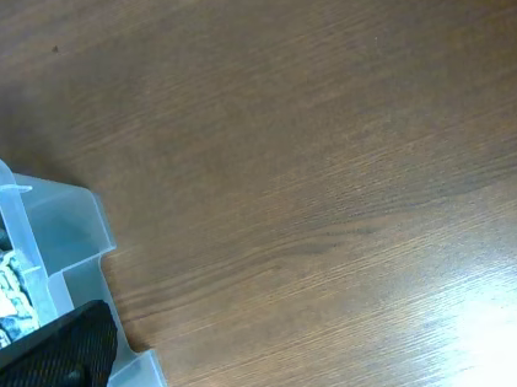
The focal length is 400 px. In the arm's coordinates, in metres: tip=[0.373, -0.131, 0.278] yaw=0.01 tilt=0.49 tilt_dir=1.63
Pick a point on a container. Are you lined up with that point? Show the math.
Container: at (49, 213)
Spot straight below the gripper: (312, 233)
Offset right in the image ≈ -0.194 m
Offset up in the image ≈ 0.019 m
Image right, in the arm's axes = (cos(yaw), sin(yaw)) = (cos(0.01), sin(0.01)) = (1.000, 0.010)
Image up, in the arm's axes = (-sin(yaw), cos(yaw)) = (-0.010, 1.000)
Move = offset right × image right + offset up × image up = -0.194 × (1.000, 0.010) + 0.019 × (-0.010, 1.000) = (-0.194, 0.017) m
Target = tip + move = (0.373, -0.131) + (-0.194, 0.017) = (0.179, -0.114) m
Distance to move = √((-0.194)² + 0.017²) = 0.195 m
Lined up (within 0.02 m)? 0.195 ≥ 0.02, so no
